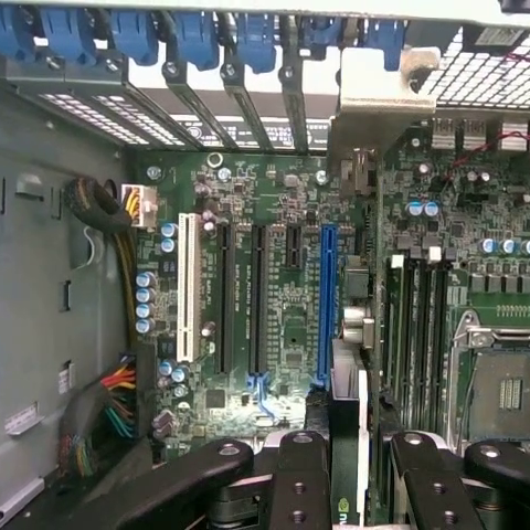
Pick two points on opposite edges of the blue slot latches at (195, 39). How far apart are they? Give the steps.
True size: about 1.3 cm
Endpoints: (177, 43), (216, 36)
Apparent size = sqrt((216 - 177)^2 + (43 - 36)^2) = 40 px
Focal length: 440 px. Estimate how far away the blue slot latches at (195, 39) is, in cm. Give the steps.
Distance = focal length * true size / apparent size = 440 * 1.3 / 40 = 14.3 cm
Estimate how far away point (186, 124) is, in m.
0.206
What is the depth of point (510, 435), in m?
0.269
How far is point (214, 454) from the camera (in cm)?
9.7
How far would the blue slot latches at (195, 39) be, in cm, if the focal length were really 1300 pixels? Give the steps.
Distance = focal length * true size / apparent size = 1300 * 1.3 / 40 = 42.2 cm
